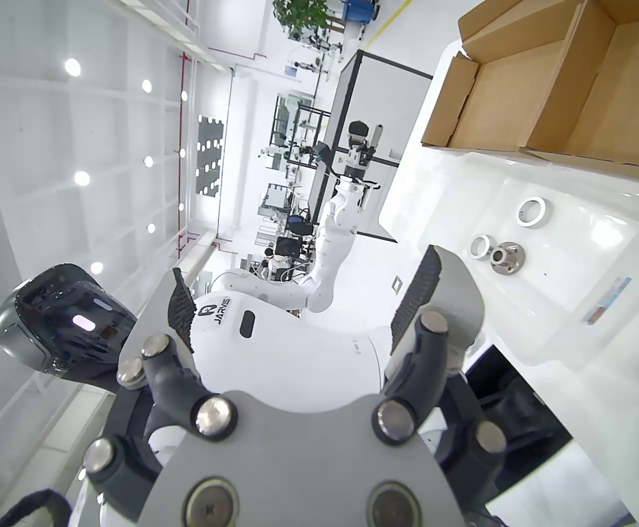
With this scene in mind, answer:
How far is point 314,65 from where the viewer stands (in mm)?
4822

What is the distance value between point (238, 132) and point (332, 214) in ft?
19.465

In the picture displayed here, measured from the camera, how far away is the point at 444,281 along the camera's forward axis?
0.086 metres

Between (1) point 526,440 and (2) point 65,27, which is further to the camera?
(2) point 65,27

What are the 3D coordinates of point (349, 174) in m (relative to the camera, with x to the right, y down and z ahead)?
(0.112, -0.217, 0.633)

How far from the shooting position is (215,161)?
5948 mm

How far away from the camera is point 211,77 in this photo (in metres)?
5.257

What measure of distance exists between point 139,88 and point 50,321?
5.434 meters

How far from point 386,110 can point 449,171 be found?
56.1 cm

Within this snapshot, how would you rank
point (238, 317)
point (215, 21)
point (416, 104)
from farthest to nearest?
point (215, 21)
point (416, 104)
point (238, 317)

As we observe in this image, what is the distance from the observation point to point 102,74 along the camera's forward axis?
3.324 meters

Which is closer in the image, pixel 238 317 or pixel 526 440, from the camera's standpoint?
pixel 238 317

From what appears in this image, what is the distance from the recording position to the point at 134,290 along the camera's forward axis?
512.6 centimetres

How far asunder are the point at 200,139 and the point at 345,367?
21.881 ft

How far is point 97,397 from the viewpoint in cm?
362.4

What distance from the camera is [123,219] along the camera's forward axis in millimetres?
4445

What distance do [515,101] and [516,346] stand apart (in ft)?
1.468

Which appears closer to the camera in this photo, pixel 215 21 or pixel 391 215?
pixel 391 215

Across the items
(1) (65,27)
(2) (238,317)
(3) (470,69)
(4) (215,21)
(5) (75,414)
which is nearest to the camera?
(2) (238,317)

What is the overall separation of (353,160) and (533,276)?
451mm

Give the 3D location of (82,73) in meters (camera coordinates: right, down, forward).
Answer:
(-3.063, -2.537, 3.031)

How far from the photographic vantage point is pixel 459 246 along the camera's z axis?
50.6 centimetres

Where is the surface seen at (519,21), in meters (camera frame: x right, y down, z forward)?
(0.377, -0.414, 0.356)
